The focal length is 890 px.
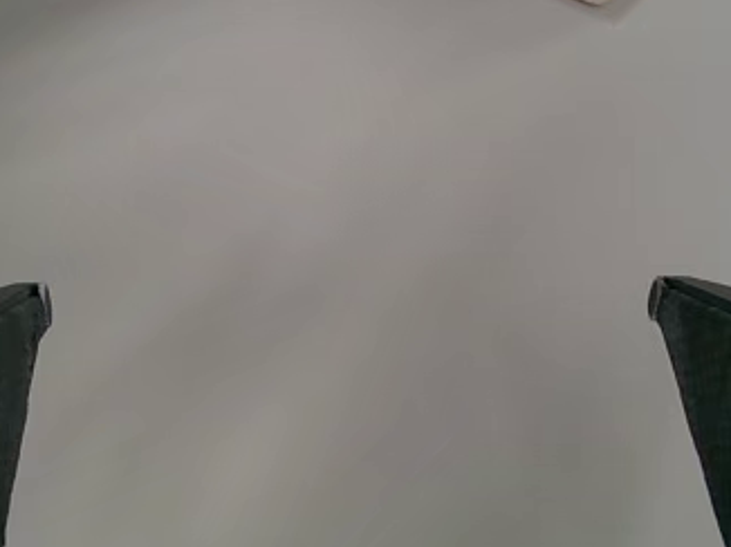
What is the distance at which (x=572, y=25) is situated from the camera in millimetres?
369

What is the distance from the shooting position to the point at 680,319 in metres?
0.10

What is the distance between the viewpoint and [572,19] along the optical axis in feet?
1.23

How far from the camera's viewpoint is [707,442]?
0.309 feet
